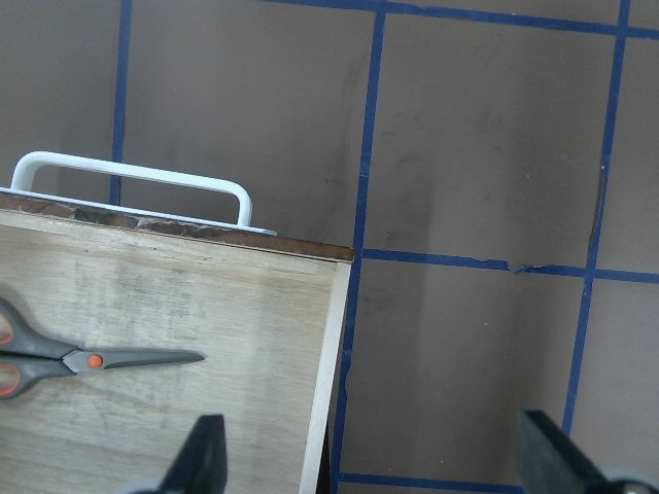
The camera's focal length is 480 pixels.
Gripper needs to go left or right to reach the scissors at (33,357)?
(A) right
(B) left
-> (B) left
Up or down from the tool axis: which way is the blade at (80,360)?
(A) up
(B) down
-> (B) down
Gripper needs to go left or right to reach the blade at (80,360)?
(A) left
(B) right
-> (A) left
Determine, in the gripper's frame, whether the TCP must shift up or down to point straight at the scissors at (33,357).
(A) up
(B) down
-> (B) down
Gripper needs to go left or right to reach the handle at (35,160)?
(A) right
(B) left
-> (B) left
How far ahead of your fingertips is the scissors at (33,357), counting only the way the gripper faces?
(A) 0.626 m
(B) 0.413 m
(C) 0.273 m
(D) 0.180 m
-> (D) 0.180 m
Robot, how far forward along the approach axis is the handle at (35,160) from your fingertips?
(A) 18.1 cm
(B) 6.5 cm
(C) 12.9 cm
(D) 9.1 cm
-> (A) 18.1 cm
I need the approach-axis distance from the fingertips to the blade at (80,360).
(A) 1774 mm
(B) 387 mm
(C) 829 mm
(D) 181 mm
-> (D) 181 mm
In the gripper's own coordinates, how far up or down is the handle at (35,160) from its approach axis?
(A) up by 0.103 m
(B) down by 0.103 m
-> (A) up by 0.103 m
